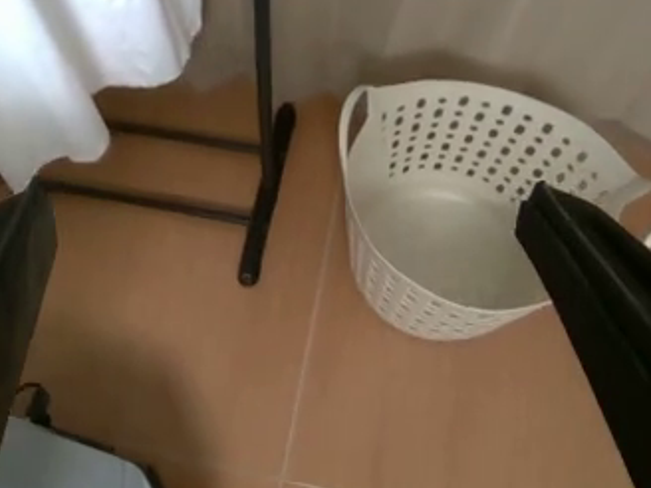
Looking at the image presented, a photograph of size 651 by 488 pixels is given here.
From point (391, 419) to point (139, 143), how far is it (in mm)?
734

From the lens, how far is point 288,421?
1.130 m

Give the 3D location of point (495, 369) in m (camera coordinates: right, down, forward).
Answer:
(0.307, 0.231, 1.216)

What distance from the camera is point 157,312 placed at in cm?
117.4

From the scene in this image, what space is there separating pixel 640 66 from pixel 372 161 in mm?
485

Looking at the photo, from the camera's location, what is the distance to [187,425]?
3.615 ft

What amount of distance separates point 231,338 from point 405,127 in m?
0.493

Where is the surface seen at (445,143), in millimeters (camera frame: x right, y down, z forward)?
(219, -186, 1215)

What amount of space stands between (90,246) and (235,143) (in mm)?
360

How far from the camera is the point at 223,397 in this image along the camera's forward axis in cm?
113.1

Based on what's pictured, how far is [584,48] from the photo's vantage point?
114.5 centimetres

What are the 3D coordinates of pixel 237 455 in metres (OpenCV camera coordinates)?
(-0.154, 0.366, 1.095)

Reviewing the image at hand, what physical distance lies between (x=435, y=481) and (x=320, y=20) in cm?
85.0

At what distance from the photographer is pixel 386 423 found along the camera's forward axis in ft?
3.780

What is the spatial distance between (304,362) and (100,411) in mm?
377

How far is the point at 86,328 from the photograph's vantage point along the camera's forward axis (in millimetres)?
1145

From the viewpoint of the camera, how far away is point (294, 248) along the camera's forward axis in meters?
1.255

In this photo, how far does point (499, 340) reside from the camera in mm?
1238
